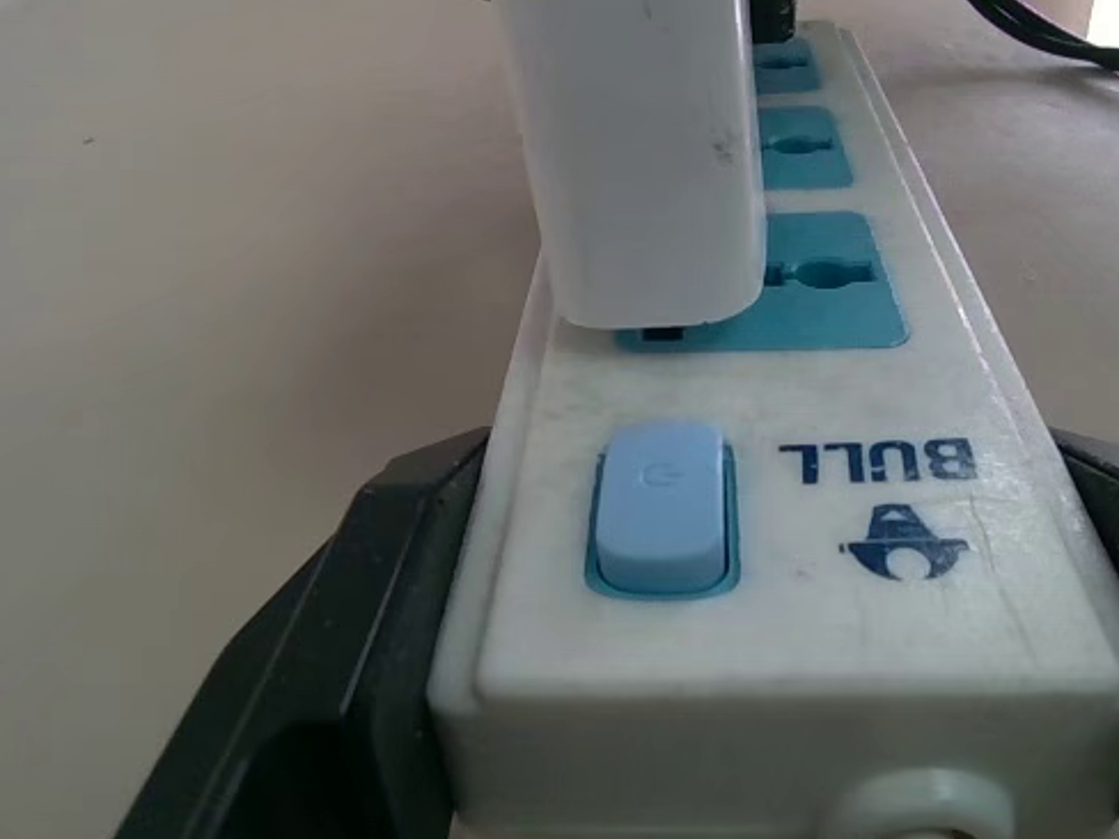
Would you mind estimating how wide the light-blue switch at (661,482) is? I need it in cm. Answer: 1.1
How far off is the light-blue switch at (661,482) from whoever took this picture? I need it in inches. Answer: 3.1
